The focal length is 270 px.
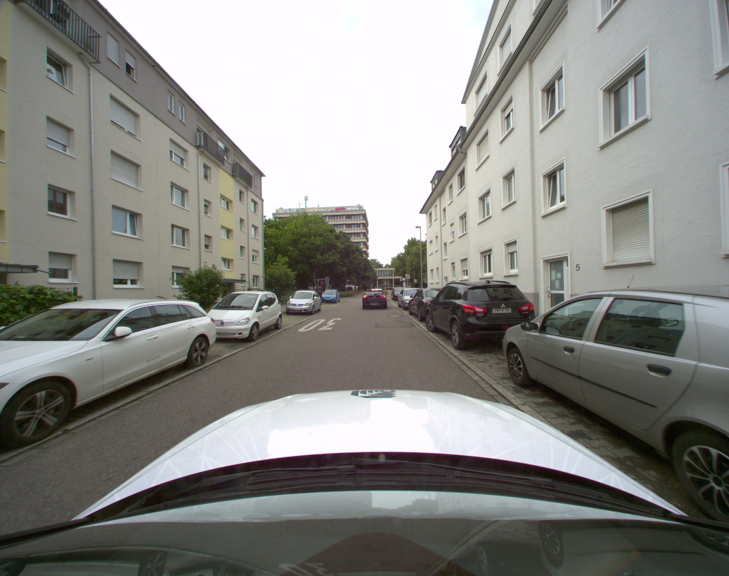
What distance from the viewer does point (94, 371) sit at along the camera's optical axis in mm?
3637

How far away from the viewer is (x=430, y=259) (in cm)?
2978

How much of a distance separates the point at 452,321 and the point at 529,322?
3379 mm

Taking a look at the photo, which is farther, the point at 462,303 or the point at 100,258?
the point at 100,258

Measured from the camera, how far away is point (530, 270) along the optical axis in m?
10.6

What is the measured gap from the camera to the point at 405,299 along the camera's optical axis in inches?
690

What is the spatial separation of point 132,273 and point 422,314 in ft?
51.7

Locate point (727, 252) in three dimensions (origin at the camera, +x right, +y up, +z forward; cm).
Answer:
(606, 57, 462)

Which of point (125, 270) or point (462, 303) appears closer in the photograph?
point (462, 303)

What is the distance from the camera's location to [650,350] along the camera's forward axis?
216cm

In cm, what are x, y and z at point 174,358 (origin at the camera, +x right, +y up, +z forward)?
(-371, -135, 519)

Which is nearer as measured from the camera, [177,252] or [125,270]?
[125,270]

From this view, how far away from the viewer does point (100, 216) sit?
43.0 feet

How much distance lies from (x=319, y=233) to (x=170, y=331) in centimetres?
4350

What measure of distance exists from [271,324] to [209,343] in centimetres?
441

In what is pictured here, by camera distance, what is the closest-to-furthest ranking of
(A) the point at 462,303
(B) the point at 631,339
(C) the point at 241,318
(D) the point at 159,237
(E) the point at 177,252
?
(B) the point at 631,339
(A) the point at 462,303
(C) the point at 241,318
(D) the point at 159,237
(E) the point at 177,252

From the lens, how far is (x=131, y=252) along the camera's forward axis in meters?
14.7

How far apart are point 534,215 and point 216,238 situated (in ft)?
74.8

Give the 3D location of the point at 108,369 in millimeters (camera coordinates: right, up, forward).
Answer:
(-3661, -1158, 3832)

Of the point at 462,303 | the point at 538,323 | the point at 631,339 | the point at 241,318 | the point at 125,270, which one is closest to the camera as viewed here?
the point at 631,339

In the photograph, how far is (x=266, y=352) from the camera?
700cm

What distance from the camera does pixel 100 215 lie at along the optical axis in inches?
516

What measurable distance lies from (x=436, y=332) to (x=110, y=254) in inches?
633
